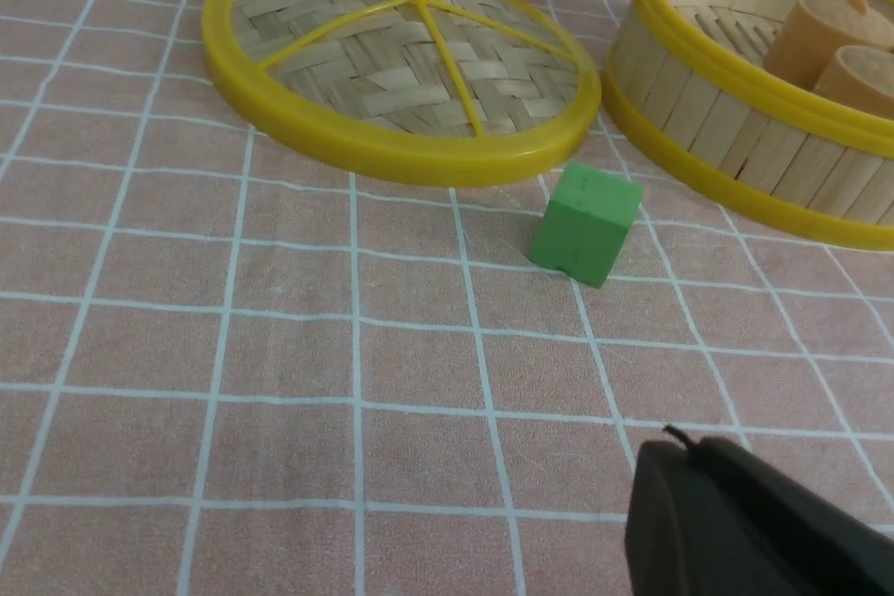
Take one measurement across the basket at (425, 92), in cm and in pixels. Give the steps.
True size ≈ 20.5 cm
Opposite edges: (221, 93), (598, 93)
Apparent size = 598 - 221 = 377 px
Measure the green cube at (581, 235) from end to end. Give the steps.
True size ≈ 4.6 cm
Opposite edges: (566, 273), (606, 174)
Apparent size = sqrt((606 - 566)^2 + (273 - 174)^2) = 107 px
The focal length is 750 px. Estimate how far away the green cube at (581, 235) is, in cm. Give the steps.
Depth = focal length * true size / apparent size = 750 * 4.6 / 107 = 32.2 cm
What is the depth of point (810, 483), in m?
0.269
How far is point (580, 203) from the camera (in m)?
0.307
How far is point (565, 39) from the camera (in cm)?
45.3
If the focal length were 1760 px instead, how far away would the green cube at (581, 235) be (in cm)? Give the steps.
Depth = focal length * true size / apparent size = 1760 * 4.6 / 107 = 75.7 cm
